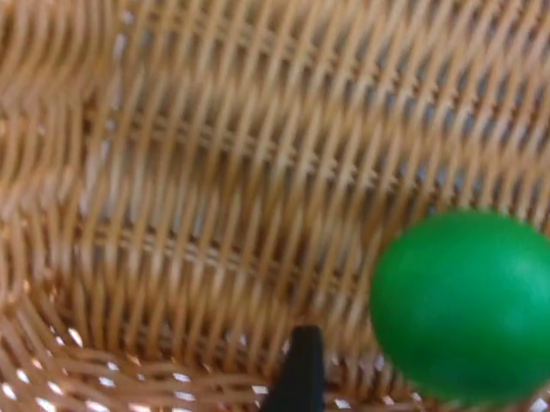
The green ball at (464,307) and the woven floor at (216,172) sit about 6.7 centimeters from each other.
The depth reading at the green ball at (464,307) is 11.9 centimeters.
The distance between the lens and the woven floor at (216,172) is 13.4 centimeters.
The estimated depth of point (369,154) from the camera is 13.6 centimeters.
